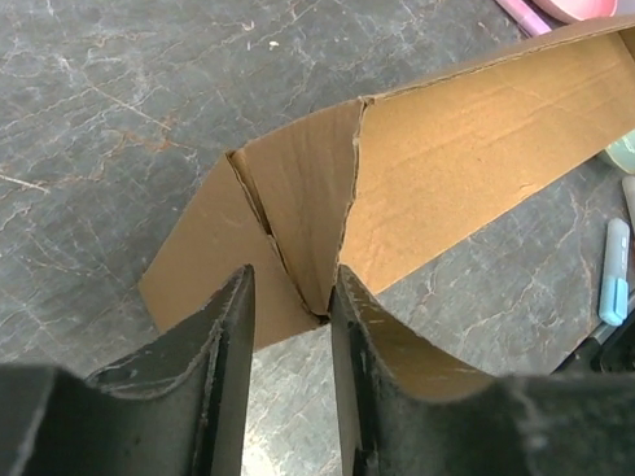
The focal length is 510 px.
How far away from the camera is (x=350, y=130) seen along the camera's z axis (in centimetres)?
12.6

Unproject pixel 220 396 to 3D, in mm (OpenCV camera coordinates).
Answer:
(-16, 25, 82)

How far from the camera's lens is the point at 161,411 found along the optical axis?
48mm

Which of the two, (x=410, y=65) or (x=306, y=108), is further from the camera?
(x=410, y=65)

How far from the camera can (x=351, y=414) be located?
0.090 meters

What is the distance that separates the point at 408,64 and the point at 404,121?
0.301 meters

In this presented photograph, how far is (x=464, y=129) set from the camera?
0.699 ft

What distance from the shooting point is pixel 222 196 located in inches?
6.51

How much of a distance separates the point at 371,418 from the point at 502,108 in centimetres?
19.4

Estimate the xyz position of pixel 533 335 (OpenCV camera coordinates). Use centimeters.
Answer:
(18.7, 8.4, 45.1)

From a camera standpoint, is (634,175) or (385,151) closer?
(385,151)

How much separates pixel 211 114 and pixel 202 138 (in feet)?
0.068

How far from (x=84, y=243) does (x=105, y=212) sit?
2.3 cm

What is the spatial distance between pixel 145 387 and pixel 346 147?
0.079 m

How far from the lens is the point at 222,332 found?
9.5 centimetres

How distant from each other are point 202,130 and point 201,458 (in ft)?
1.011

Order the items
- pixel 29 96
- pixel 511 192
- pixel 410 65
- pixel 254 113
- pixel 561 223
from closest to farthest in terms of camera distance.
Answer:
pixel 511 192 → pixel 29 96 → pixel 254 113 → pixel 410 65 → pixel 561 223

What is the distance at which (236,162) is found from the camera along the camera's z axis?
0.154m

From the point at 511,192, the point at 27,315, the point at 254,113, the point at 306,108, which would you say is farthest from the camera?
the point at 306,108

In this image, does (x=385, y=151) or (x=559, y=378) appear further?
(x=385, y=151)

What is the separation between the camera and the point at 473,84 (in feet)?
0.725

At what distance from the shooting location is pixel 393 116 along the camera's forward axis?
0.645ft

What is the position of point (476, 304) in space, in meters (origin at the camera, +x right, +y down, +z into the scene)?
(0.131, 0.054, 0.429)
